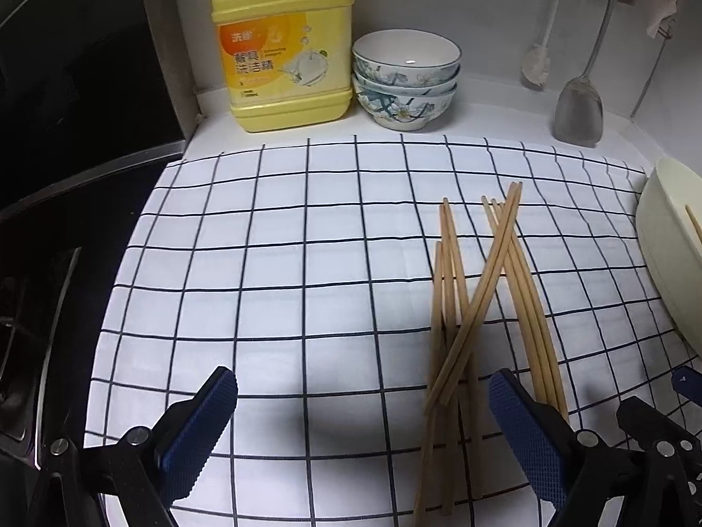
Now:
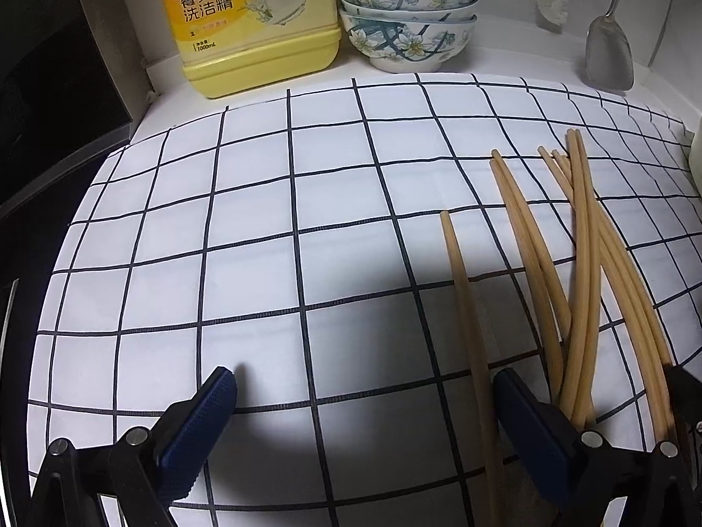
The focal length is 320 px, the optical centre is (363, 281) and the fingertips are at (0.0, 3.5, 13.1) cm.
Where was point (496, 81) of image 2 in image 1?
[462, 141]
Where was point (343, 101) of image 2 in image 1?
[345, 154]
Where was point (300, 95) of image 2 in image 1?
[316, 144]
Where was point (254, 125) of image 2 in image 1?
[283, 165]
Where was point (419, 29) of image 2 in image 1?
[406, 101]
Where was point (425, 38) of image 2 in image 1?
[411, 107]
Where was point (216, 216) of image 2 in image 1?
[254, 226]
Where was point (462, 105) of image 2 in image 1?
[430, 162]
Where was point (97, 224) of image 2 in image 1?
[164, 219]
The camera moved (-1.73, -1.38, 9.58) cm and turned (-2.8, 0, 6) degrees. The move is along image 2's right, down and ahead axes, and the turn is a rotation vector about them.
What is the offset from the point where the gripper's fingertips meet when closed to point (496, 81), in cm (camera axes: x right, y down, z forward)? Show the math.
In image 1: (462, 141)
Lens distortion: too large to triangulate
Depth ≈ 20.3 cm
Right of the camera ≈ 10.6 cm
Down from the camera ≈ -15.9 cm
From the fingertips = (right, down, depth) - fingertips = (10.6, -15.9, 20.3) - (0.0, 3.5, 13.1) = (10.6, -19.4, 7.2) cm
Between the fingers? no
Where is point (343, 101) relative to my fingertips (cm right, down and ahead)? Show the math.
In image 1: (345, 154)
Lens distortion: too large to triangulate
Depth ≈ 19.1 cm
Right of the camera ≈ -1.3 cm
Down from the camera ≈ -12.1 cm
From the fingertips = (right, down, depth) - fingertips = (-1.3, -12.1, 19.1) - (0.0, 3.5, 13.1) = (-1.3, -15.6, 6.0) cm
Between the fingers? no
